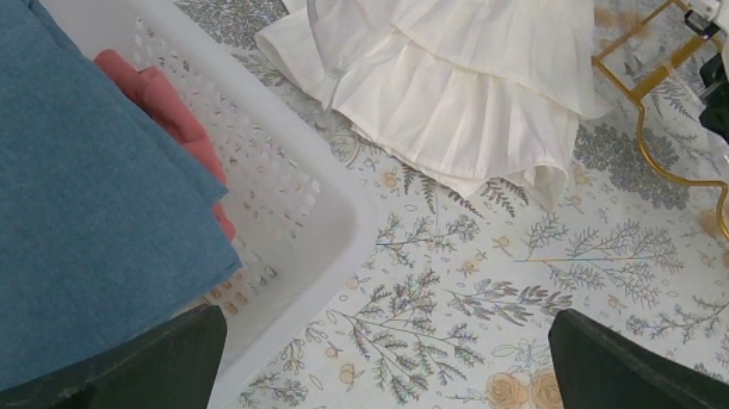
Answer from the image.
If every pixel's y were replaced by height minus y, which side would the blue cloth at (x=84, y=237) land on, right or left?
left
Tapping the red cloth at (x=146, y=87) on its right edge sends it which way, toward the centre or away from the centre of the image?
away from the centre
